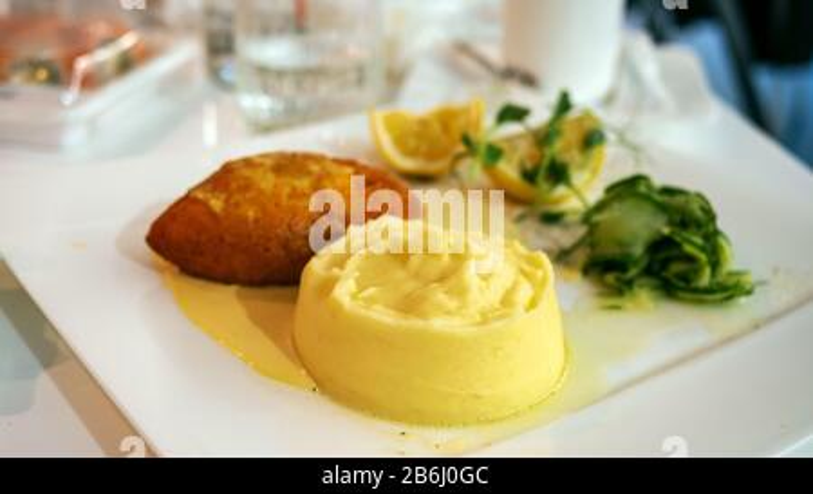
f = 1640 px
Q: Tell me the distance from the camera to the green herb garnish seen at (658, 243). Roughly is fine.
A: ~663mm
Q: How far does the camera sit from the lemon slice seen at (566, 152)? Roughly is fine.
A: ~735mm
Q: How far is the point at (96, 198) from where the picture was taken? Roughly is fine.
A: ~692mm
